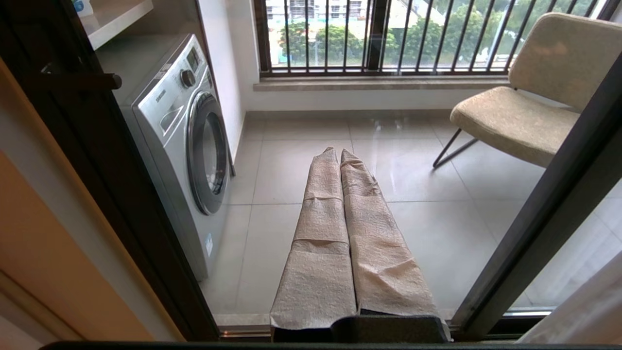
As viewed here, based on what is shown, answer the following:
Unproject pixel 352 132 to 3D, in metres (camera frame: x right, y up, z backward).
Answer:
(0.262, 0.354, -2.153)

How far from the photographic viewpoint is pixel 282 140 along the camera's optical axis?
81.89 inches

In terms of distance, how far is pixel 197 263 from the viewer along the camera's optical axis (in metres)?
1.253

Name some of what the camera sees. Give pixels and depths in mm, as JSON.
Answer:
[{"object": "dark handle", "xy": [82, 81], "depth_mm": 400}]

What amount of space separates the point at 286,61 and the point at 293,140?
1.784 feet

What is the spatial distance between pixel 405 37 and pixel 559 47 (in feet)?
2.726

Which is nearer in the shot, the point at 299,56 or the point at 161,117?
the point at 161,117

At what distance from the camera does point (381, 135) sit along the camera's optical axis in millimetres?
2127

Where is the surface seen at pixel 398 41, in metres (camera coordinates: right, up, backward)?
(0.548, 0.937, -2.037)

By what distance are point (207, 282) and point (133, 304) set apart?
59.8 centimetres

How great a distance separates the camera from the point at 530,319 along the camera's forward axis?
1144 millimetres

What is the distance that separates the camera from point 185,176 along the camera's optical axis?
1021 mm

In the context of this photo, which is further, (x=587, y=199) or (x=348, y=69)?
(x=348, y=69)

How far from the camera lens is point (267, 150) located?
6.551 feet

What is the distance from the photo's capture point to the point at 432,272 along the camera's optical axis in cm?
139.3

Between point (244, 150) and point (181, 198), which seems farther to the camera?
point (244, 150)

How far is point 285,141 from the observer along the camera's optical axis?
207.2 centimetres

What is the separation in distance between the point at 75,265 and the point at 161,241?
0.539 ft
